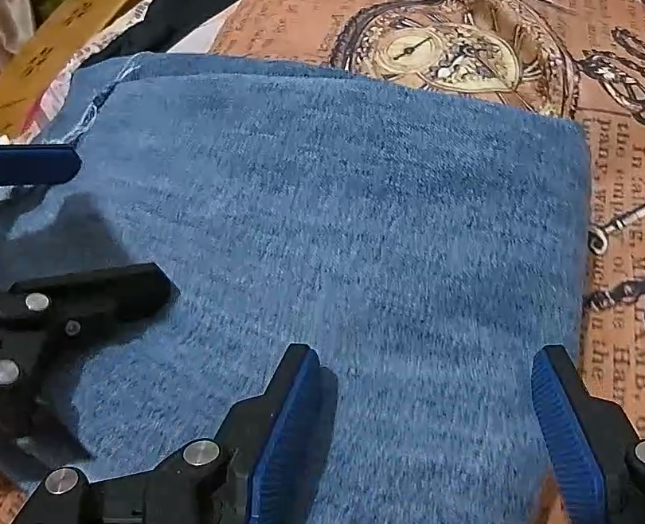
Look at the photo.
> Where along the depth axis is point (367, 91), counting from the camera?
0.160 metres
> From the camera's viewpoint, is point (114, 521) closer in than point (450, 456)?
yes
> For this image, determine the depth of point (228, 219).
0.159 metres
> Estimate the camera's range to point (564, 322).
0.118 metres
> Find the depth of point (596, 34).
0.228 metres
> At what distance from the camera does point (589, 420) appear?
0.078 metres
